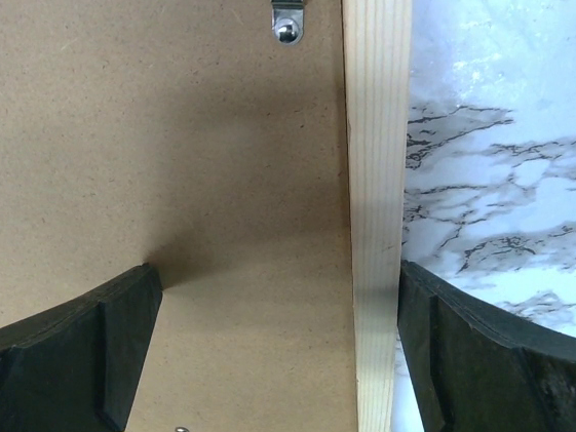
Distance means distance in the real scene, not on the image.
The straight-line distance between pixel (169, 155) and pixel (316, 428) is 15.3 cm.
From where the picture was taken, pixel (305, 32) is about 10.8 cm away.
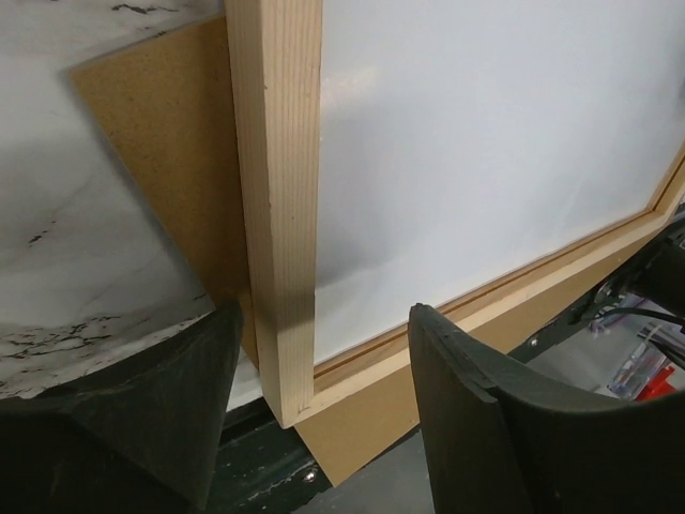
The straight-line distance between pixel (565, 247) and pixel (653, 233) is 18.3 cm.
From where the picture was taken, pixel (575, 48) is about 17.9 cm away.
